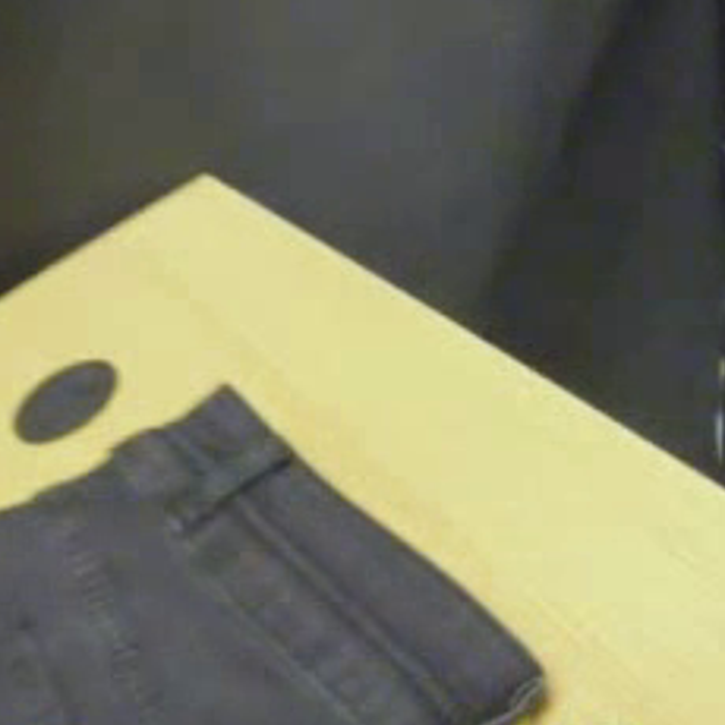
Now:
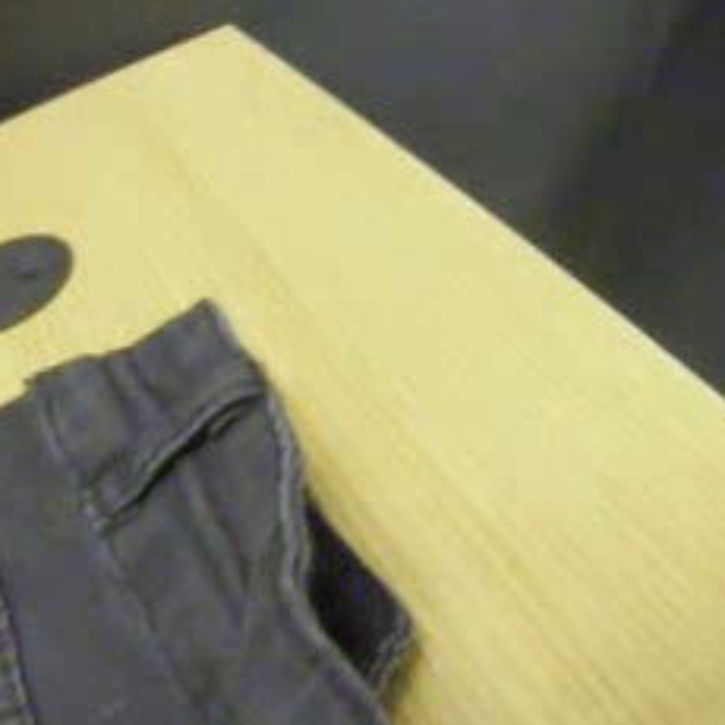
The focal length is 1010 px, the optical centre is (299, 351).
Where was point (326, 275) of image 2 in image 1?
[327, 379]
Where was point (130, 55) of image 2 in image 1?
[131, 209]
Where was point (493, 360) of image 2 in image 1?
[431, 404]
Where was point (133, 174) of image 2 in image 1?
[156, 307]
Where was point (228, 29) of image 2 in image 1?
[206, 179]
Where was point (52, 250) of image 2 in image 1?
[101, 370]
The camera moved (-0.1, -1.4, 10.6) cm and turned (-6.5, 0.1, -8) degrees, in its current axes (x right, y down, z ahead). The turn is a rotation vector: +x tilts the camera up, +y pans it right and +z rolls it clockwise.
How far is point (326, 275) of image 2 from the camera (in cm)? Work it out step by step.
Match in image 1: (327, 379)
Lens distortion: too large to triangulate
Depth ≈ 26.1 cm
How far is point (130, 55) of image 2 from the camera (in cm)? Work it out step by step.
Match in image 1: (131, 209)
Lens distortion: too large to triangulate
Depth ≈ 43.9 cm
